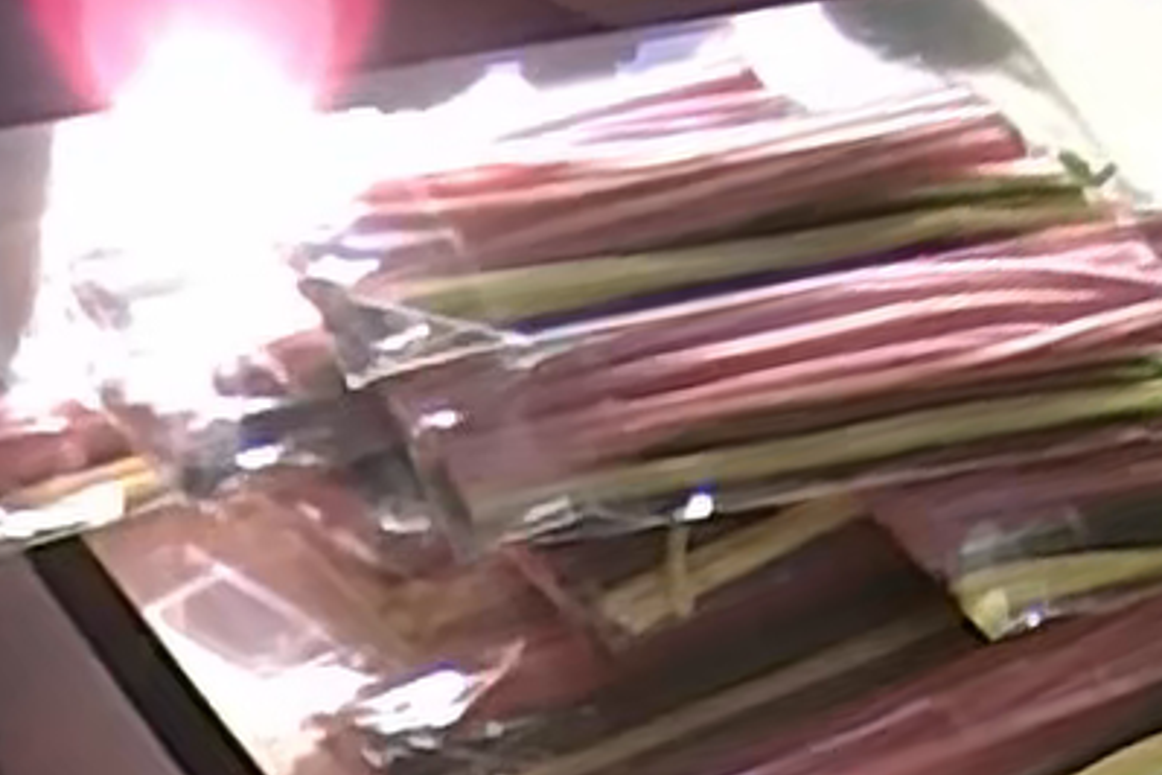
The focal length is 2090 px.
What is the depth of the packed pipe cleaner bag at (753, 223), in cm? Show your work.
Edges: (306, 276), (1069, 154)
True span ≈ 25.7 cm
Apparent span = sqrt((1069 - 306)^2 + (276 - 154)^2) = 773 px
Distance from the camera = focal length * true span / apparent span = 2090 * 25.7 / 773 = 69.5 cm
